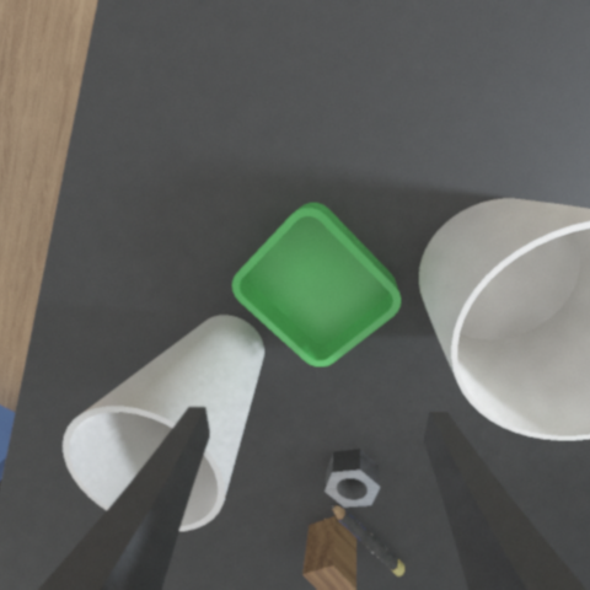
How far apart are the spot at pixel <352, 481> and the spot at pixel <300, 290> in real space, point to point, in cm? 17.7
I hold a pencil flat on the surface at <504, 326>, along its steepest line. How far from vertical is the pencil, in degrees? 90
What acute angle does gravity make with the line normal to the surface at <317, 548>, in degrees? 90
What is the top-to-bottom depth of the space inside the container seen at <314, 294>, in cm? 2.1
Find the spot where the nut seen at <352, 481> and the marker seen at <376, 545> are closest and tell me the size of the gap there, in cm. 2.2
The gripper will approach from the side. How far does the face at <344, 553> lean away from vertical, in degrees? 0
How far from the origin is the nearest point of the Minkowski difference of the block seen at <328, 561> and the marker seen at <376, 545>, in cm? 0.4
